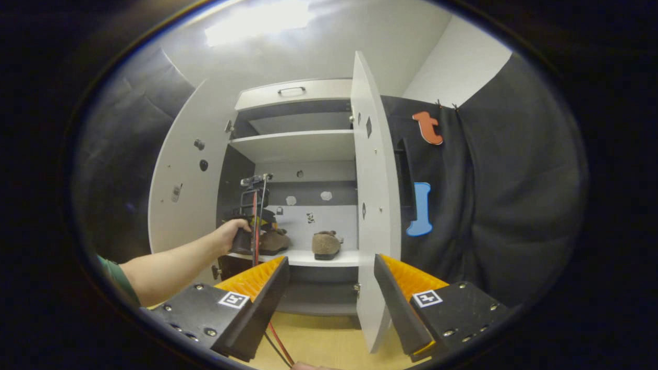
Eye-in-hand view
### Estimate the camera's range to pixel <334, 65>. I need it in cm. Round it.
151 cm

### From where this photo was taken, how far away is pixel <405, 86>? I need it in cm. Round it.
181 cm

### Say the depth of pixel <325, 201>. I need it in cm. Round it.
75 cm

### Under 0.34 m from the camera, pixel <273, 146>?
Nope

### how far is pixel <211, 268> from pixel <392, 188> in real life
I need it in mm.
564 mm

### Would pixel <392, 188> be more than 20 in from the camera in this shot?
Nope

